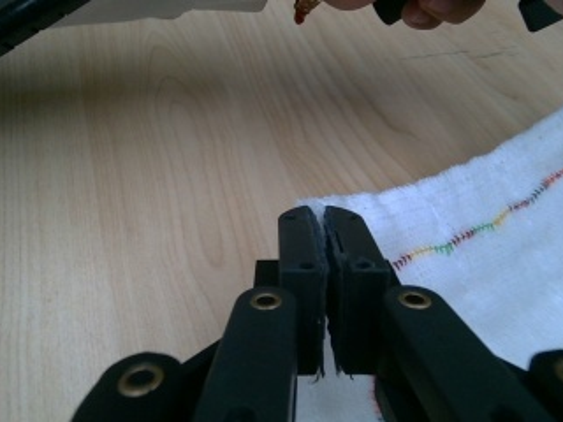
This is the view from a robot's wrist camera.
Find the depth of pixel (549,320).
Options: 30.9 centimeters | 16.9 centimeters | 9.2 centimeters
16.9 centimeters

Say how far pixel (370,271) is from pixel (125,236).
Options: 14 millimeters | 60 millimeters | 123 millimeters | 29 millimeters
123 millimeters

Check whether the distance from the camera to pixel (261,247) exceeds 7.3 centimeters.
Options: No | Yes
Yes

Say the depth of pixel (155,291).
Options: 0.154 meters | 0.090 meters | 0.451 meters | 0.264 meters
0.154 meters

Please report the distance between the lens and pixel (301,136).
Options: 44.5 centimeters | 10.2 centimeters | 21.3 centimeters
21.3 centimeters

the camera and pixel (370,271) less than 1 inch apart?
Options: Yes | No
No

